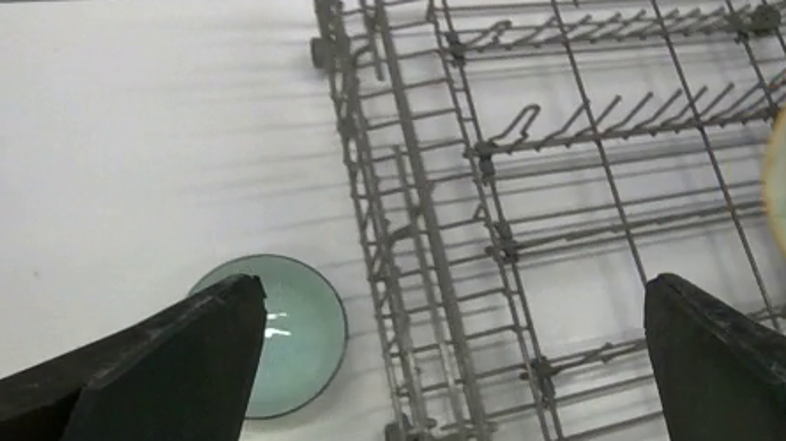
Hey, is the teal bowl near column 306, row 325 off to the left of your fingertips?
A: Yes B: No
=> A: Yes
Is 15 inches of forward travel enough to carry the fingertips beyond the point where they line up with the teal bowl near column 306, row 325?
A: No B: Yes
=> B: Yes
